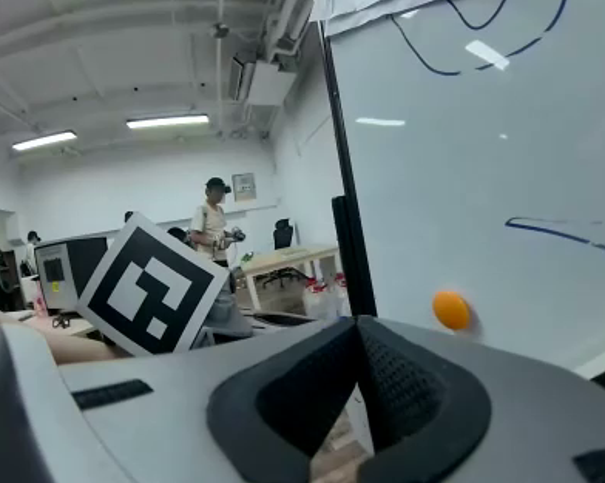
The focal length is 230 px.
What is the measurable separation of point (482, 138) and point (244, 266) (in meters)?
2.595

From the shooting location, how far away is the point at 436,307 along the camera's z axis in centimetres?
14.7

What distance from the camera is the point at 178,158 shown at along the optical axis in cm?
414.5

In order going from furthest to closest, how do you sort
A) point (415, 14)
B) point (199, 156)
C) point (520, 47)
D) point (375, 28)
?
1. point (199, 156)
2. point (375, 28)
3. point (415, 14)
4. point (520, 47)

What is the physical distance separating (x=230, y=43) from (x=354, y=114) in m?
3.165

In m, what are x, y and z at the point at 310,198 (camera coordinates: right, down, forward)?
(0.106, -0.585, 3.149)

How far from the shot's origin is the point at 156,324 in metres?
0.114

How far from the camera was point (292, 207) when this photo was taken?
4.105m

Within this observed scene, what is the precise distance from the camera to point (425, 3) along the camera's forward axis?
0.091 metres

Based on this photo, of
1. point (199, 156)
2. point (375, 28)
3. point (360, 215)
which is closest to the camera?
point (375, 28)

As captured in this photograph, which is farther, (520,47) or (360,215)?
(360,215)

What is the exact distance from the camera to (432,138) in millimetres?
124

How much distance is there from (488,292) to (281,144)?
433.1 centimetres

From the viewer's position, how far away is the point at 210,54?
97.97 inches

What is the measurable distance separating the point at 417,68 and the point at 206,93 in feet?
13.615

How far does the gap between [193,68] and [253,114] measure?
138.3 centimetres

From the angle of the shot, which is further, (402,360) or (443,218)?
(443,218)

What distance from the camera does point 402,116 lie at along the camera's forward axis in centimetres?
14.5

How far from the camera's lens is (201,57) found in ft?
8.272

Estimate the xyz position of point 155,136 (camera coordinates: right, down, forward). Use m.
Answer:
(-2.929, -1.880, 4.034)

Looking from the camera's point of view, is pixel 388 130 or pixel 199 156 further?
pixel 199 156

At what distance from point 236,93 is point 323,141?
1.503 metres

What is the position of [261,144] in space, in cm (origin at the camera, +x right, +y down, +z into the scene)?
(-86.1, -188.4, 440.8)
